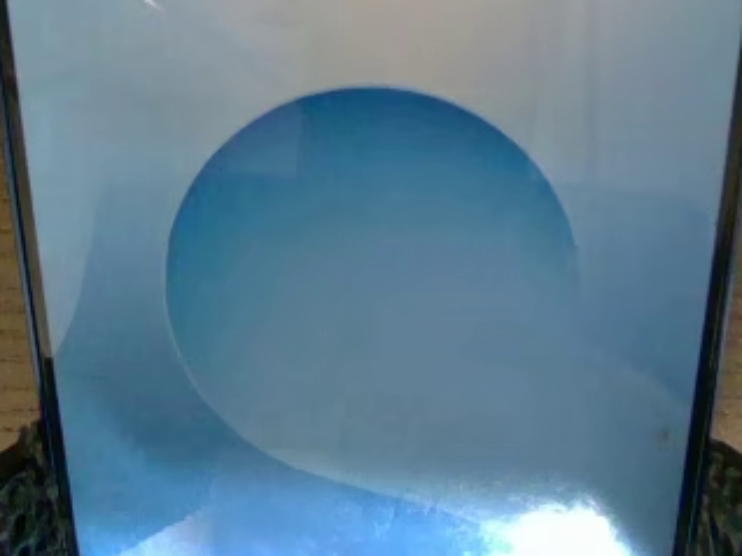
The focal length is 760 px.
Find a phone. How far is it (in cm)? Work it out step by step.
Position in the image: (379, 17)
Endpoints: (17, 217), (733, 217)
Size in pixels = 733 − 17 = 716 px
Physical size ≈ 7.5 cm
Depth = focal length × physical size / size in pixels = 760 × 7.5 / 716 = 8.0 cm
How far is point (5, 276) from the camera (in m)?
0.090
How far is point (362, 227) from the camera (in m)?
0.079
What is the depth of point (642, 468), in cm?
8.6
